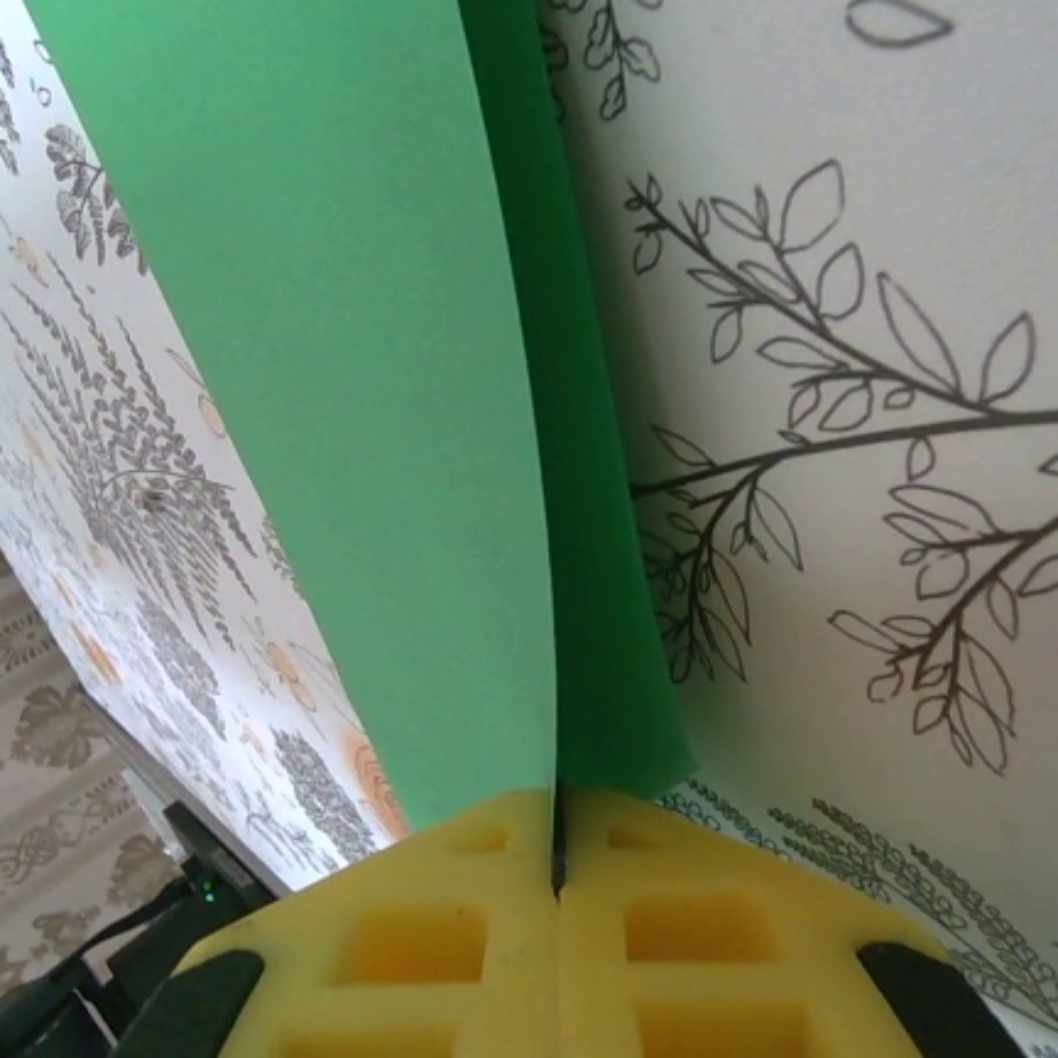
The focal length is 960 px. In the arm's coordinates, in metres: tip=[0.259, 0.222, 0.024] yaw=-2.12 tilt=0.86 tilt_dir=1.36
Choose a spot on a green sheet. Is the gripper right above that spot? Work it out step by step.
Green sheet: at (258, 47)
Spot straight below the gripper: (616, 782)
Gap right in the picture ≈ -0.049 m
Gap up in the picture ≈ 0.061 m
Picture right, in the arm's axes = (cos(yaw), sin(yaw)) = (cos(-2.12), sin(-2.12)) = (-0.522, -0.853)
Picture up, in the arm's axes = (-sin(yaw), cos(yaw)) = (0.853, -0.522)
Move = gap right × picture right + gap up × picture up = -0.049 × (-0.522, -0.853) + 0.061 × (0.853, -0.522) = (0.078, 0.010) m
New position = tip + move = (0.259, 0.222) + (0.078, 0.010) = (0.337, 0.232) m
Distance to move = √(0.078² + 0.010²) = 0.079 m
Lined up (within 0.02 m)? 0.079 ≥ 0.02, so no
